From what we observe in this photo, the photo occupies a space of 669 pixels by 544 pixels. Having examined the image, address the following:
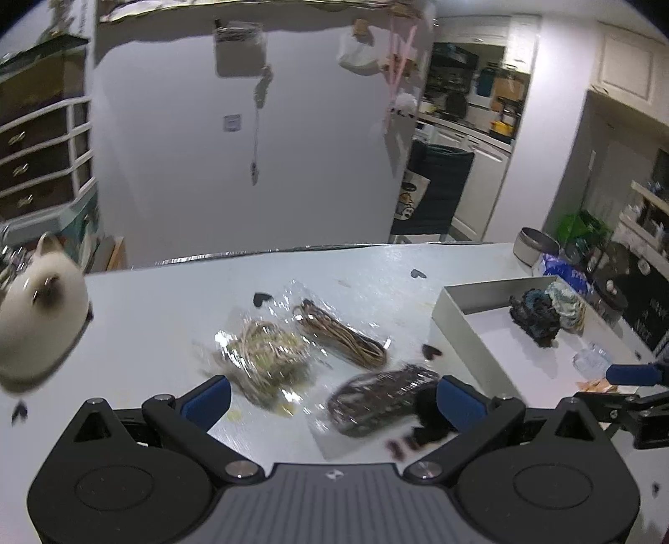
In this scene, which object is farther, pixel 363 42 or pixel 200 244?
pixel 200 244

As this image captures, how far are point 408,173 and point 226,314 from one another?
3.689 feet

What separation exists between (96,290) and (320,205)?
89.8 cm

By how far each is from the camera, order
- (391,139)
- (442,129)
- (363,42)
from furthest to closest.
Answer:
(442,129)
(391,139)
(363,42)

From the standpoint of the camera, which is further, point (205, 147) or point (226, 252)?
point (226, 252)

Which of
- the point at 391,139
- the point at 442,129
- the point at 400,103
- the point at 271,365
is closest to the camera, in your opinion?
the point at 271,365

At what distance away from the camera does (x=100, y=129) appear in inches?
25.46

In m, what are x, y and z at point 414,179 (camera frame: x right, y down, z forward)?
(0.349, -0.549, 1.244)

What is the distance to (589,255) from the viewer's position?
145.0 centimetres

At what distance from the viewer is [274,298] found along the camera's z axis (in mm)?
411

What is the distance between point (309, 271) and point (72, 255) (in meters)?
0.676

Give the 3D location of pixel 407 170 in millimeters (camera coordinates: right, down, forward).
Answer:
(316, -577, 1222)

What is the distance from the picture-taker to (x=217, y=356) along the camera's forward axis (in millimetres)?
324

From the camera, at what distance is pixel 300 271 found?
46.8cm

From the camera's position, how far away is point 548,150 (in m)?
1.382

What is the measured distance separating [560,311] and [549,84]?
5.945 ft

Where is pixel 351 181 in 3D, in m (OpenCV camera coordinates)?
(0.069, -0.468, 1.112)

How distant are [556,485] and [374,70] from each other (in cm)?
115.3

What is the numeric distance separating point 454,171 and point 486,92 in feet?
5.842

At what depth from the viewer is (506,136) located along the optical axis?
168.1 cm

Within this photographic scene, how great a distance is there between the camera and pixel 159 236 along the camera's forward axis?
3.192 ft

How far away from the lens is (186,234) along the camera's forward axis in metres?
1.009

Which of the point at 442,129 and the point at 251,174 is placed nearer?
the point at 251,174
